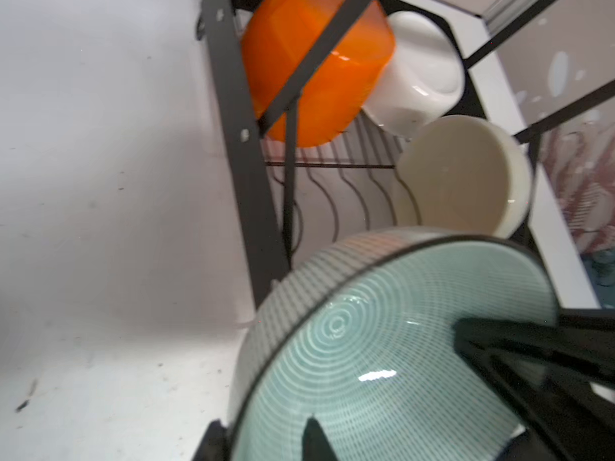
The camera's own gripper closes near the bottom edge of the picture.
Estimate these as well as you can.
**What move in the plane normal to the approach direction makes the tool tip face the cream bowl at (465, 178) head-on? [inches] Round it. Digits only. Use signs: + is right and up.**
(+7, +0)

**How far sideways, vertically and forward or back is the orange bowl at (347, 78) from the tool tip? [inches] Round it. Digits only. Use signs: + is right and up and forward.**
(+2, +3, +8)

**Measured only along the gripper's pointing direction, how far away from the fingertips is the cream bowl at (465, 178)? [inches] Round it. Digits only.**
8

